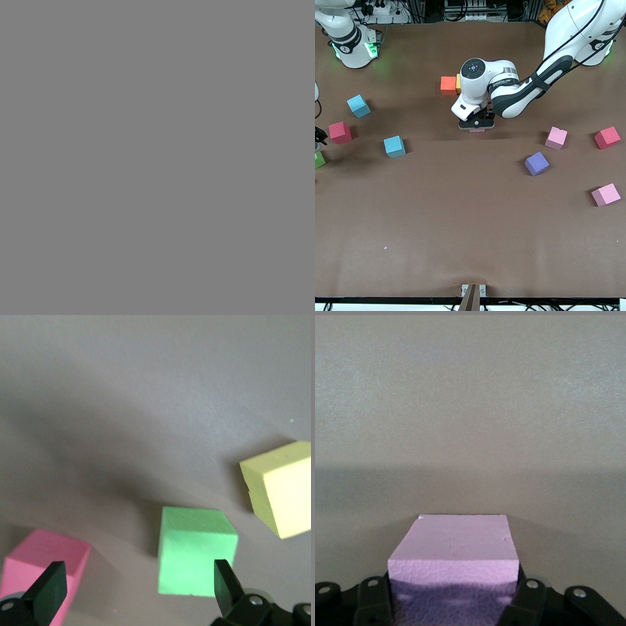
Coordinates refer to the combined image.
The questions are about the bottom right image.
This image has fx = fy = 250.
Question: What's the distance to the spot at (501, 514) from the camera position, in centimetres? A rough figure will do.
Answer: ~17 centimetres

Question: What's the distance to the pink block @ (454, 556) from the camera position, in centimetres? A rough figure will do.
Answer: ~11 centimetres

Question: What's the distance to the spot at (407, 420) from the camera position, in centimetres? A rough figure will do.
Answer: ~17 centimetres

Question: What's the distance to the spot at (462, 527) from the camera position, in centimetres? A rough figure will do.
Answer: ~15 centimetres

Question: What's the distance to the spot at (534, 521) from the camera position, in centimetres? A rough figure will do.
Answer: ~17 centimetres

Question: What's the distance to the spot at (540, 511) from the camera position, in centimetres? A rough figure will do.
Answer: ~17 centimetres

